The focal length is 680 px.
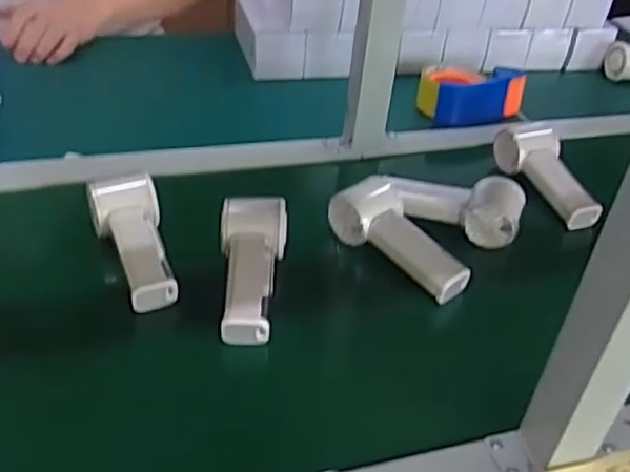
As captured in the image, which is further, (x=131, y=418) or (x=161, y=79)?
(x=161, y=79)

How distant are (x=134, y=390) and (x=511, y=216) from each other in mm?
399

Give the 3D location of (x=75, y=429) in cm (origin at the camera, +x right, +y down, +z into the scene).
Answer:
(-18.8, 15.2, 54.6)

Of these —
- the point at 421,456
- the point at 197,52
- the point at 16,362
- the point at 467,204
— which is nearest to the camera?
the point at 421,456

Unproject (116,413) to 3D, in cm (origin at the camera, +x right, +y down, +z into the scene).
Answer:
(-15.9, 14.2, 55.5)

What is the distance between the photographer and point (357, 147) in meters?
0.822

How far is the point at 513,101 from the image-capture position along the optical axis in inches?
36.16

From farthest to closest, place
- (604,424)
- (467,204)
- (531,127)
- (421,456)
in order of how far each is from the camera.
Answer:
(531,127) > (467,204) > (421,456) > (604,424)

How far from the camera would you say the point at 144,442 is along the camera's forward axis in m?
0.544

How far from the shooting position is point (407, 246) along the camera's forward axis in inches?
26.06

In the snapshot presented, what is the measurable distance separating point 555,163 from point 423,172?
221 millimetres

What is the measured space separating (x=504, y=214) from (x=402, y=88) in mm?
323

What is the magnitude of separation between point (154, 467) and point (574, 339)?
0.327m

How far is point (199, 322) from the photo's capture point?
0.607 meters

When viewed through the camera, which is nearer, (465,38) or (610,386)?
(610,386)

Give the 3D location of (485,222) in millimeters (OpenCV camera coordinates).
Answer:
(175, -14, 699)

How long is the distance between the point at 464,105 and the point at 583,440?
0.540 m

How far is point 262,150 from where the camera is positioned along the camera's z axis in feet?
2.696

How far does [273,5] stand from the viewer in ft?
3.451

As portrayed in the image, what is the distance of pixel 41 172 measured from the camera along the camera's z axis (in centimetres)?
75.0

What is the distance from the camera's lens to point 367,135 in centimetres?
81.3

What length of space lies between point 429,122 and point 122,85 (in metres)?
0.443

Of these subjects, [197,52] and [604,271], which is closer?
[604,271]
